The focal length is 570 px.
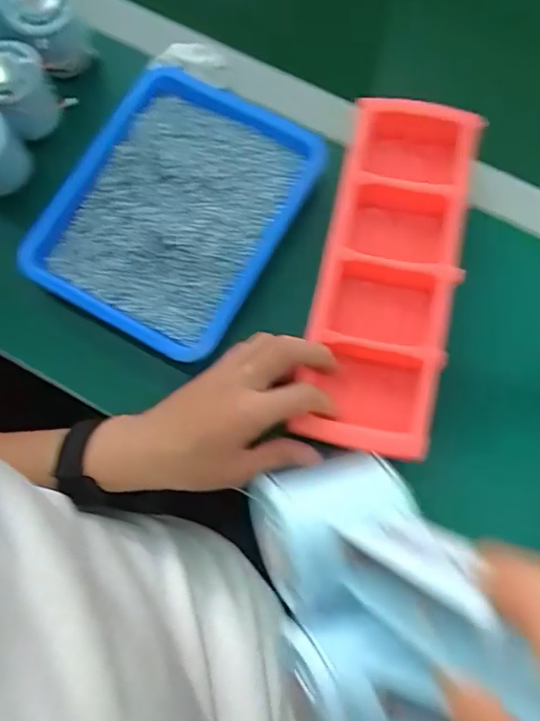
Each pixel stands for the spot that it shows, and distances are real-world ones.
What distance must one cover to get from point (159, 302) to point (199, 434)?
12.8cm

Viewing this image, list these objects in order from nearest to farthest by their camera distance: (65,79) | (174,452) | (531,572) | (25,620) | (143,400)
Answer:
(531,572), (25,620), (174,452), (143,400), (65,79)

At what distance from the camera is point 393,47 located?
0.938m

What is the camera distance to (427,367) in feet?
1.333

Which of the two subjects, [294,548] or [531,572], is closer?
[531,572]

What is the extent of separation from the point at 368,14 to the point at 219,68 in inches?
20.10

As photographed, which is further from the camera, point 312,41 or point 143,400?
point 312,41

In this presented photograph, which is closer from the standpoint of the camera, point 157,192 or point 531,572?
point 531,572

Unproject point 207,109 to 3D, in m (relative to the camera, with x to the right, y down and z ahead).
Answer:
(-0.053, -0.213, 0.485)

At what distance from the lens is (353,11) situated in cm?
89.8

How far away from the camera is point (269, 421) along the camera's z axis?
1.256ft

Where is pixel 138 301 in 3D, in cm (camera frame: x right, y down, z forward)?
(-10.4, -4.6, 45.2)

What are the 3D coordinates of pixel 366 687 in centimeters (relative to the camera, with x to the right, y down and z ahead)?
(3.4, 11.7, 20.4)

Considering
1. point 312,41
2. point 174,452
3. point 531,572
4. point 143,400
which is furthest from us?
point 312,41

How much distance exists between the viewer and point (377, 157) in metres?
0.490

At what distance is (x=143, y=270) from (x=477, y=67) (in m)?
0.801

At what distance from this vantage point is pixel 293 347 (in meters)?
0.388

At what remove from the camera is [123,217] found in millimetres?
463

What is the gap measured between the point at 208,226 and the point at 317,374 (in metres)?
0.152

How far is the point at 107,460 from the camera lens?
0.392m

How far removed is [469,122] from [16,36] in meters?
0.366

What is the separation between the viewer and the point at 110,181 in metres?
0.472

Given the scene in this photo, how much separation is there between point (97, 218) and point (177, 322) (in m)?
0.110
